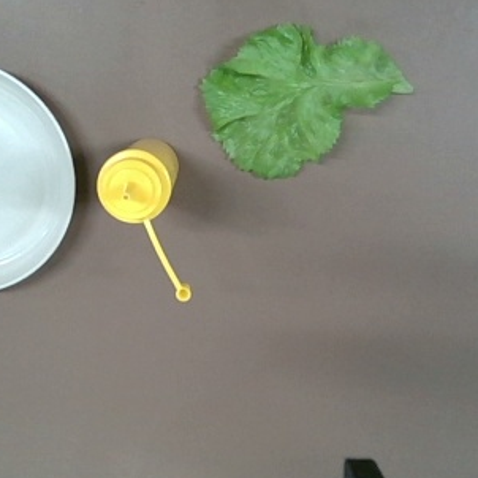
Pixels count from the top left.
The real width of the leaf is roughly fourteen centimetres.
